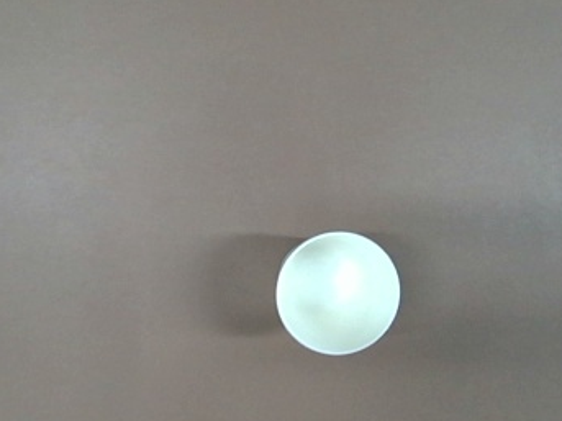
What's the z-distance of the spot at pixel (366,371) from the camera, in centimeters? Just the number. 48.5
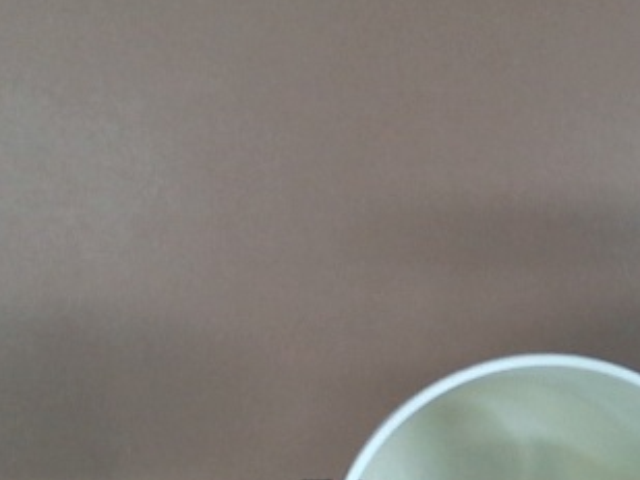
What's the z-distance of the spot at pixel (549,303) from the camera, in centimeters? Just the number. 36.0
